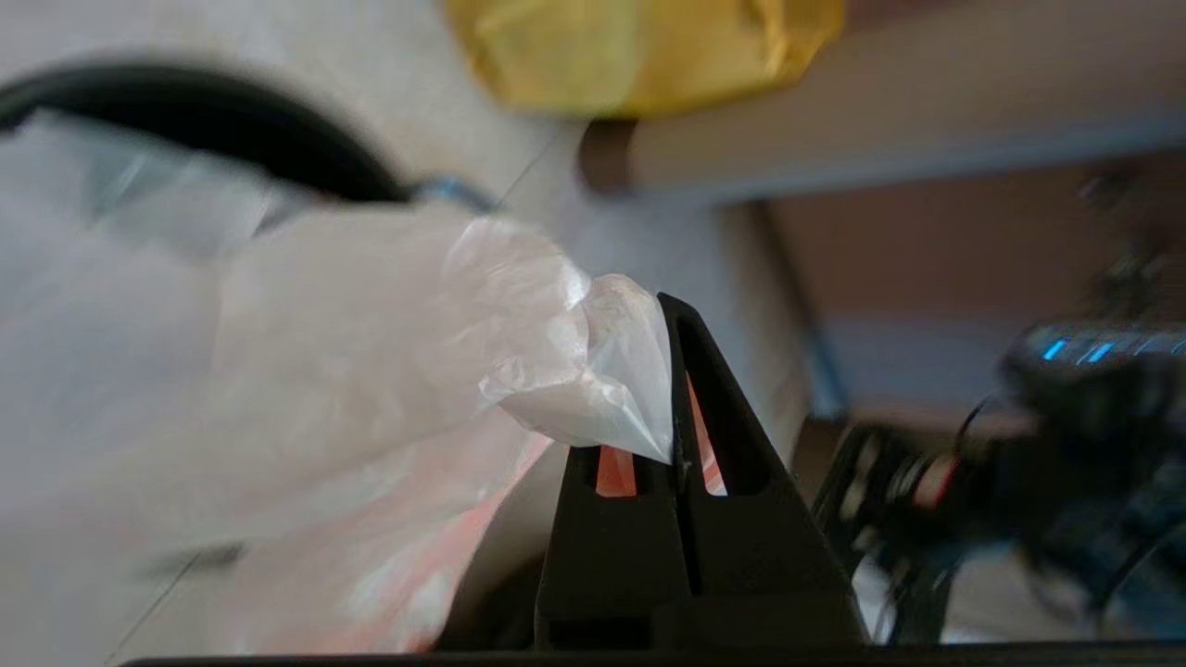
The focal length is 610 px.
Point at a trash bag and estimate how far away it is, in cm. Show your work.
Location: (627, 58)
Edges: (468, 58), (812, 58)
Apparent span = 812 - 468 = 344 px
Actual span ≈ 38.7 cm
Distance = focal length × actual span / apparent span = 610 × 38.7 / 344 = 68.6 cm
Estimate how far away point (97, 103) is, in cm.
31.2
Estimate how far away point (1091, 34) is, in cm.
43.6
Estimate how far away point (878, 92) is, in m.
0.56
